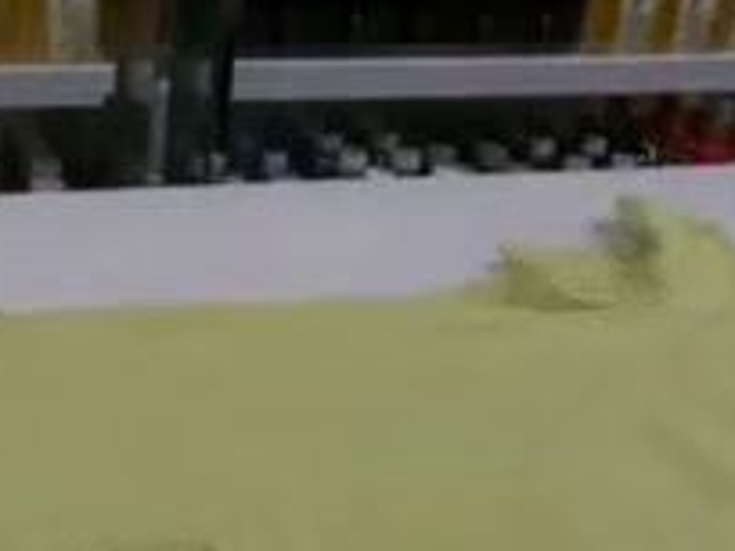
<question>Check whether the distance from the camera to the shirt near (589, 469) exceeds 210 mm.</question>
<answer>yep</answer>
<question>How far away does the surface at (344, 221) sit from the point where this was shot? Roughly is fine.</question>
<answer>640 mm</answer>
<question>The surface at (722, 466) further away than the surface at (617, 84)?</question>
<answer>nope</answer>
